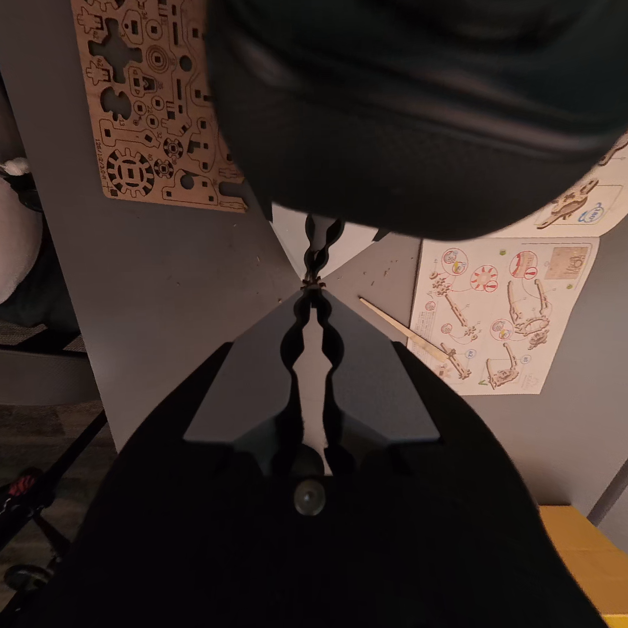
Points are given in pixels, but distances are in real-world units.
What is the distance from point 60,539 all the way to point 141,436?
1.83 metres

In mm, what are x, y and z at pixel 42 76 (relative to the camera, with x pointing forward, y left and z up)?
(163, 168, 147)

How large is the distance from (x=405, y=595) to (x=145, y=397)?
0.28 m

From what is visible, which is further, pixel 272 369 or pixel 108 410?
pixel 108 410

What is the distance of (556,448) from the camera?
0.979 ft

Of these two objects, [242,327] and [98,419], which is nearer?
[242,327]

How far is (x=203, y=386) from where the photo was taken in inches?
3.08

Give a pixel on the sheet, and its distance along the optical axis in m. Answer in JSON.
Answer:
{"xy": [146, 112], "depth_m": 0.170}

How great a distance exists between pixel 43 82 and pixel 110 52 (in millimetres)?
48

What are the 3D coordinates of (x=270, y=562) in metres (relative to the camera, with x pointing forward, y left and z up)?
(0.042, 0.007, -0.040)

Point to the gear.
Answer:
[312,284]

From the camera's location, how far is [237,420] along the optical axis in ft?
0.23

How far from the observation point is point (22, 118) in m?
0.17

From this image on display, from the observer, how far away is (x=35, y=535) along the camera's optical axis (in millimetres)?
1307

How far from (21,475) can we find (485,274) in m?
1.90

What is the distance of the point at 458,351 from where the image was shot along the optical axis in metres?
0.25

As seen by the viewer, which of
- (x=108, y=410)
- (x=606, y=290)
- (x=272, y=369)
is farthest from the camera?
(x=108, y=410)

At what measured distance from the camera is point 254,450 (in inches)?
2.66

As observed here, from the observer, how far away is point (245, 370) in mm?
84
